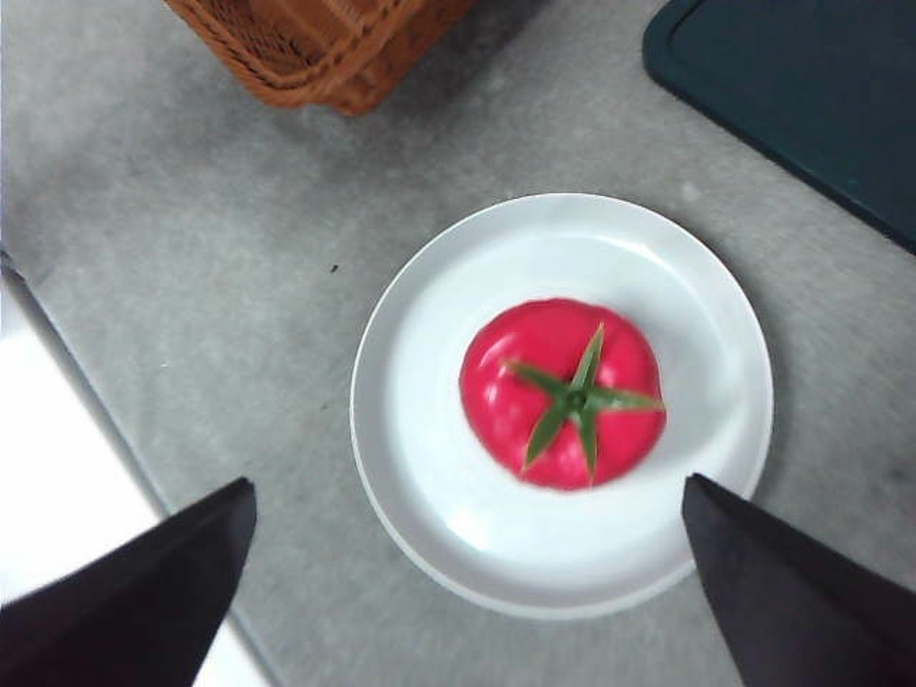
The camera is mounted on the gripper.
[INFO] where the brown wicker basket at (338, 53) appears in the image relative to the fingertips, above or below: above
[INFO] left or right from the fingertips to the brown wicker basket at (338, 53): left
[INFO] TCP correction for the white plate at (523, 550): right: 0.023 m; down: 0.115 m
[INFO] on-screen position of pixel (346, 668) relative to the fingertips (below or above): below
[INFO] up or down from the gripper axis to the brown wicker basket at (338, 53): up
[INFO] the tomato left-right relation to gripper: right
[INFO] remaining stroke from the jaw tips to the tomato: 0.109 m
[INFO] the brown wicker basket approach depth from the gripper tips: 0.239 m
